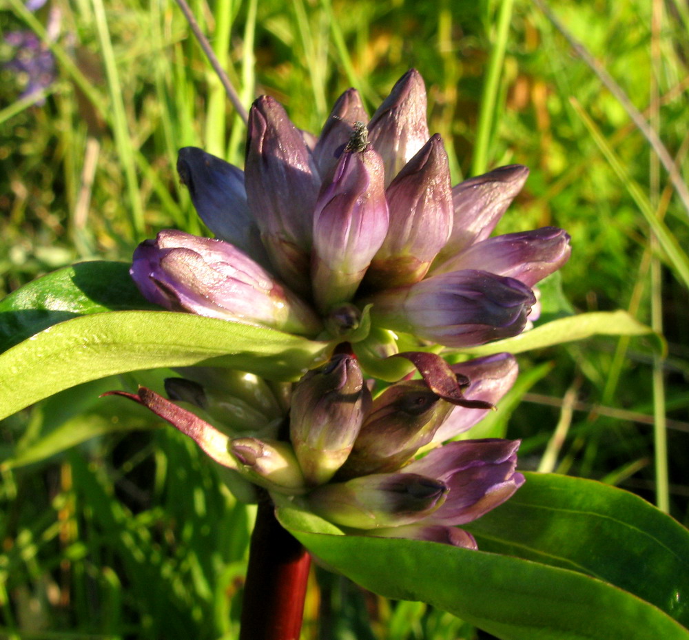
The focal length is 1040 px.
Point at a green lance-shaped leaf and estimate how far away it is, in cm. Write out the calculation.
Pixel: (570, 333)
Endpoints: (458, 350), (648, 327)
Span in the image = sqrt((648 - 458)**2 + (350 - 327)**2) = 191 px
True span ~ 2.6 cm
Distance = focal length * true span / span in the image = 1040 * 2.6 / 191 = 14.2 cm
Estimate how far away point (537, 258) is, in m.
0.125
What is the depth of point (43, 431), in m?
0.154
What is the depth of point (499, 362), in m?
0.131
